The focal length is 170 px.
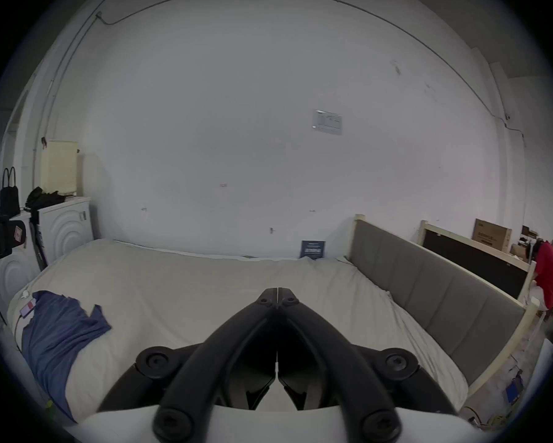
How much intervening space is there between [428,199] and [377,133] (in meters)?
0.83

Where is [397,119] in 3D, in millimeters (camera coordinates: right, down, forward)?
(1005, -837, 1057)

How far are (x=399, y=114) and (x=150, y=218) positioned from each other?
7.105 ft

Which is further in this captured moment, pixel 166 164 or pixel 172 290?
pixel 166 164

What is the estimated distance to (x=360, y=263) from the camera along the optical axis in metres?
1.03

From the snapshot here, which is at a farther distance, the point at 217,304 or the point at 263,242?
the point at 263,242

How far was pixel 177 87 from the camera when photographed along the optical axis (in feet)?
2.92

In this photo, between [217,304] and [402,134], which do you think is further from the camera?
[402,134]

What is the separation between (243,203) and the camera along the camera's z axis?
112.8cm

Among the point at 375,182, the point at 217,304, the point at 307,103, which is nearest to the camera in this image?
the point at 217,304

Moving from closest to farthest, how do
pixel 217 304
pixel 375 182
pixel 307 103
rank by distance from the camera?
1. pixel 217 304
2. pixel 307 103
3. pixel 375 182

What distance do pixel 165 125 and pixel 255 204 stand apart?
0.89 m

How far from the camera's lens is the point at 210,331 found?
1.631 feet

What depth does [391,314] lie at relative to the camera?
1.825 ft

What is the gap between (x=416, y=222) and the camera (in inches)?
50.12

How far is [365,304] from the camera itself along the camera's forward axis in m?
0.66

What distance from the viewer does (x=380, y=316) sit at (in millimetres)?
567

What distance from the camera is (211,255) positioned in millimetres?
1083

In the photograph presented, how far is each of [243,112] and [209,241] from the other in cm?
91.1

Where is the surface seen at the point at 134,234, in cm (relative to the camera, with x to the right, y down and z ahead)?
(-114.3, 11.2, 111.0)

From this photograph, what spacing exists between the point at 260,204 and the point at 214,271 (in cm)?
51.2

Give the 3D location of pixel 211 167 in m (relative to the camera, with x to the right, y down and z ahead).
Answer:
(-0.429, -0.352, 1.059)

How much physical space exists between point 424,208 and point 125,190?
259.9cm
